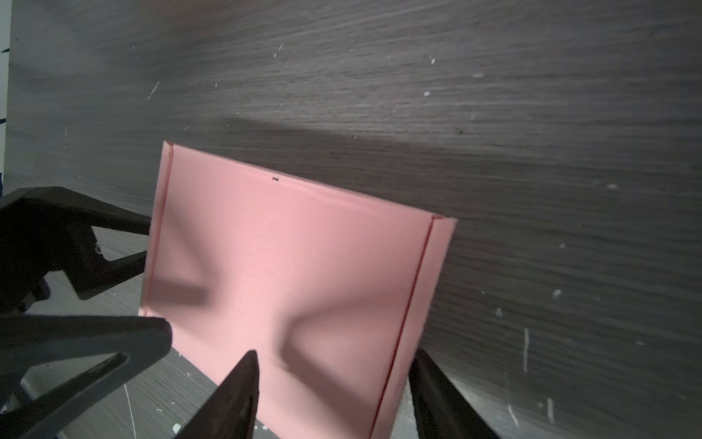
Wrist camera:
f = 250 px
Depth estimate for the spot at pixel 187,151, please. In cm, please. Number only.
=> 13.2
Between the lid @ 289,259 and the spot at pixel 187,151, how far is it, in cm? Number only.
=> 8.3
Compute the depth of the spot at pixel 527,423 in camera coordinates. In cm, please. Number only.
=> 10.0
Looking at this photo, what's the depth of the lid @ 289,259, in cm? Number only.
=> 10.3
